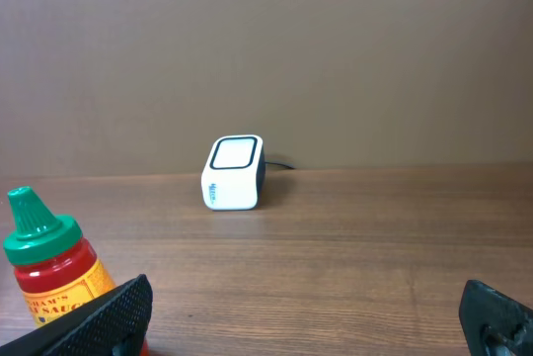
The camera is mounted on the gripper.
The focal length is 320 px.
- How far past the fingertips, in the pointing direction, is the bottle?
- about 8.5 cm
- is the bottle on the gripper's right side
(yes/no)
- no
